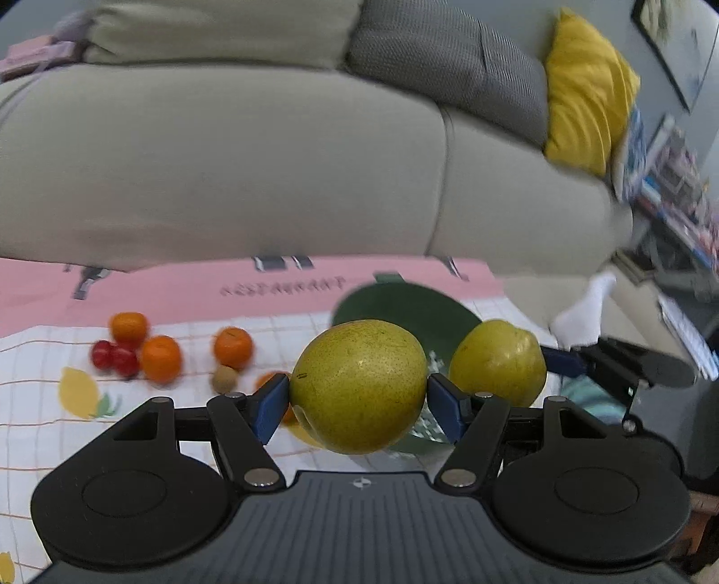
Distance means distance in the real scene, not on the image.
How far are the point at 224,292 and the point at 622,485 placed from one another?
0.41 m

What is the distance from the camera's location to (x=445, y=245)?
23.67 inches

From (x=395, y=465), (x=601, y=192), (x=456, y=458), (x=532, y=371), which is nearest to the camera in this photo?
(x=456, y=458)

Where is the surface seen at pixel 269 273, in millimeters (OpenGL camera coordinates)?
(-123, 35, -437)

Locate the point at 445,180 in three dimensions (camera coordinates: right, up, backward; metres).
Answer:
(0.145, 0.207, -0.546)

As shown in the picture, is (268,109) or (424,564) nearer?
(424,564)

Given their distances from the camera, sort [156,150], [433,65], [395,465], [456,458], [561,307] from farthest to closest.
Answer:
1. [561,307]
2. [433,65]
3. [156,150]
4. [395,465]
5. [456,458]

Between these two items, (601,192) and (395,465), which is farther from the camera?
(601,192)

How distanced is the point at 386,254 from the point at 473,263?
0.18 m

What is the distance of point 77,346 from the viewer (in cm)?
26.3

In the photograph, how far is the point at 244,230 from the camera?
43.9cm

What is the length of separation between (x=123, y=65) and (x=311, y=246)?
413mm

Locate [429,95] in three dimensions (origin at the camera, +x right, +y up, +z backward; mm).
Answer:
(120, 359, -504)

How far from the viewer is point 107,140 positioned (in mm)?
304

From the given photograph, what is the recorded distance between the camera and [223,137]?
0.38m

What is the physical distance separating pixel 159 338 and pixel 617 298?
1.16 m

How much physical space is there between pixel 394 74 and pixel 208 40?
0.984 feet

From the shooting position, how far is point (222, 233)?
0.43 metres

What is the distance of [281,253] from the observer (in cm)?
47.8

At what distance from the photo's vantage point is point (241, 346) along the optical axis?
0.30 m

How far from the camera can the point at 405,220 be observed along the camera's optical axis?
0.54m

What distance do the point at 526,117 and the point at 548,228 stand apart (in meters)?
0.27

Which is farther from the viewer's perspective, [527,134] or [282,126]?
[527,134]
